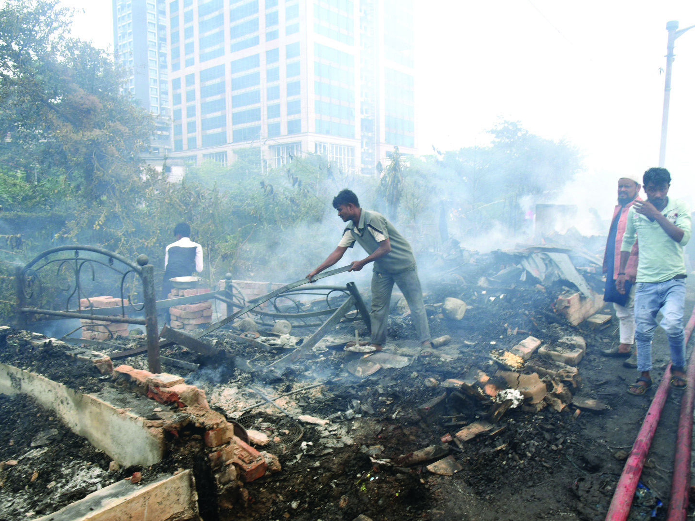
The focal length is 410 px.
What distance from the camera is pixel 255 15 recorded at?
33.0 metres

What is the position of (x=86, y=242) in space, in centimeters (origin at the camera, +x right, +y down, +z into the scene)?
(-538, -37, 828)

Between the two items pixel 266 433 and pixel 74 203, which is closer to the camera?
pixel 266 433

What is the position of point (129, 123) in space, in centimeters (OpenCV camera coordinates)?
(-559, -350, 1033)

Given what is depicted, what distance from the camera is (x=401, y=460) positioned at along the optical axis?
277 centimetres

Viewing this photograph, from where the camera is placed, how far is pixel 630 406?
3522 millimetres

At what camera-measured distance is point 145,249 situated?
851cm

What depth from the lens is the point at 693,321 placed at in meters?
5.79

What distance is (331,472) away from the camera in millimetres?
2666

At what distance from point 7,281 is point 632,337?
29.2 ft

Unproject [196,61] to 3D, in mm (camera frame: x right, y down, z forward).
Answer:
(-14518, -19031, 38849)

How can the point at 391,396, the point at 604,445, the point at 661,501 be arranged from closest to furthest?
the point at 661,501 < the point at 604,445 < the point at 391,396

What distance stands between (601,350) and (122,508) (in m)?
5.22

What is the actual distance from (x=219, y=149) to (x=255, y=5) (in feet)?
60.1

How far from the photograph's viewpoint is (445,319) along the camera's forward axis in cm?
656

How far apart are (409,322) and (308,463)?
12.8 feet

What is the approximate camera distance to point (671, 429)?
3055 millimetres

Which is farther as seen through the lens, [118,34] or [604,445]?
[118,34]

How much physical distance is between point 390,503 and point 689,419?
2.22 meters

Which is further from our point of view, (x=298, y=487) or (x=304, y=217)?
(x=304, y=217)

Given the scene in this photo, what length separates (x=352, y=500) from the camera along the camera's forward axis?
2398 millimetres

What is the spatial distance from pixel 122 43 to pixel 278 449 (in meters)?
89.4

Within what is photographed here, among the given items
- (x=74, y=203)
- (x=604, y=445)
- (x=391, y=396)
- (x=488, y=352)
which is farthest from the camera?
(x=74, y=203)
